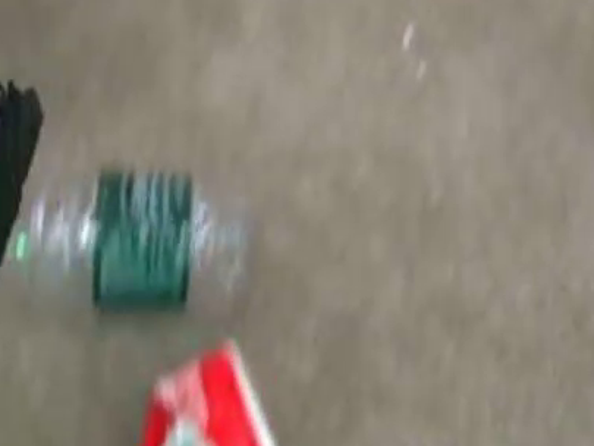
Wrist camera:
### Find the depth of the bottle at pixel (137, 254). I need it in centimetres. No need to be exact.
41 centimeters

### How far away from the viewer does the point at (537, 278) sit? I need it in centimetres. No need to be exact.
56 centimeters

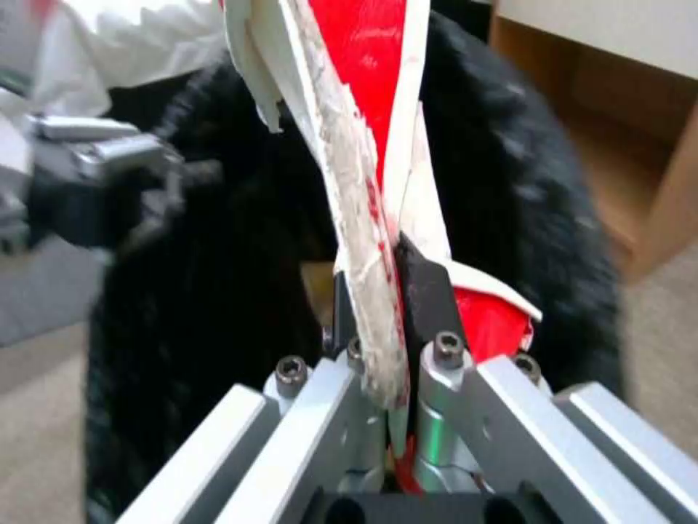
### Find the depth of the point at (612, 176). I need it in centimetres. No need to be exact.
72 centimeters

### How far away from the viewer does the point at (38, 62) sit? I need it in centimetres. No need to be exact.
46 centimeters

